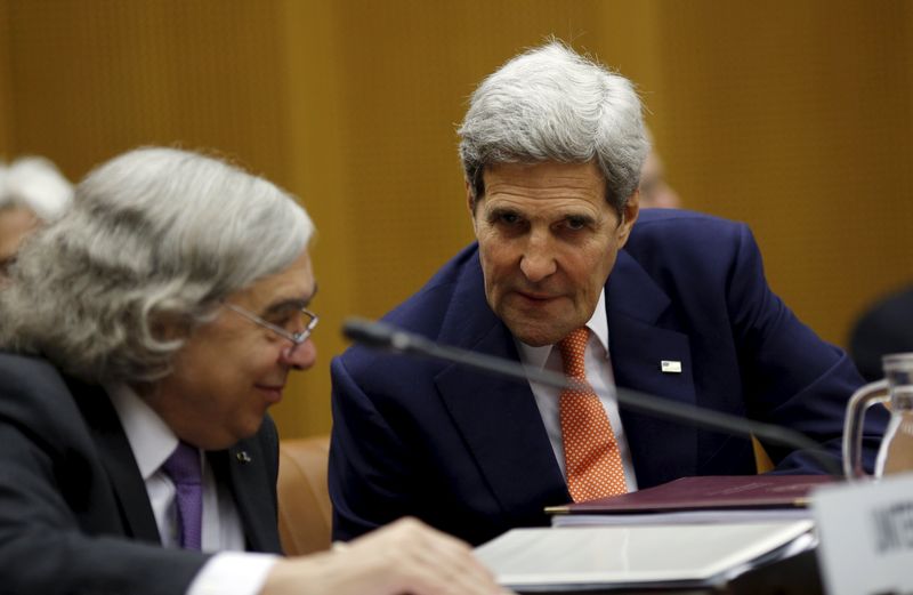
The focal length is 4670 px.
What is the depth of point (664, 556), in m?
3.925
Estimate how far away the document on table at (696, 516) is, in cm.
403.3
